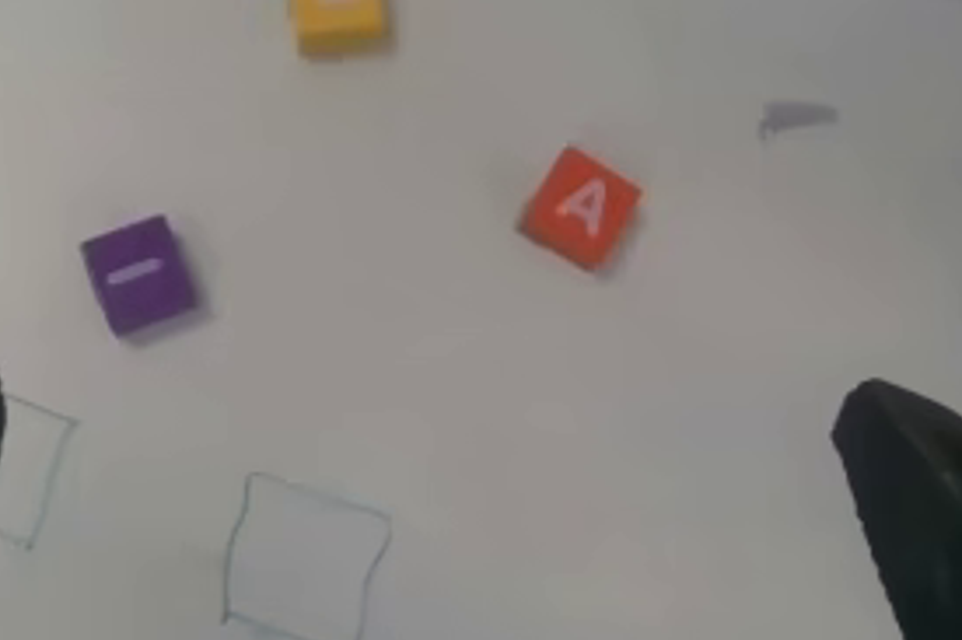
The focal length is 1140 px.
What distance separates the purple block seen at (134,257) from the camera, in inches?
14.4 inches.
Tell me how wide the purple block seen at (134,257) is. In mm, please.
30 millimeters.
